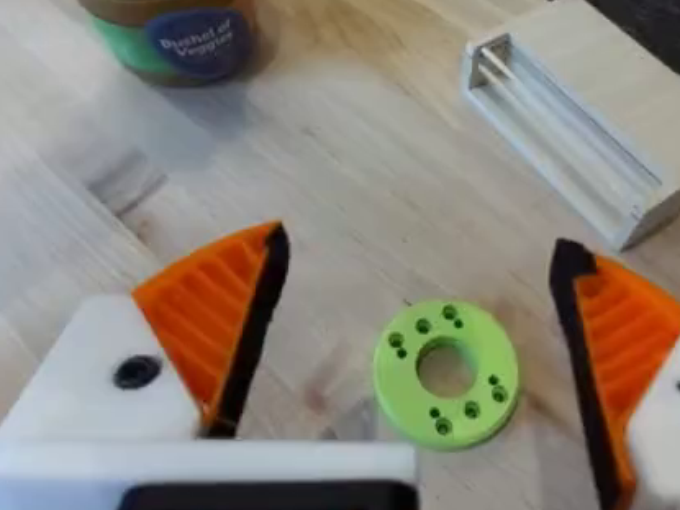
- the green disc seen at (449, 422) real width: 8.5 centimeters
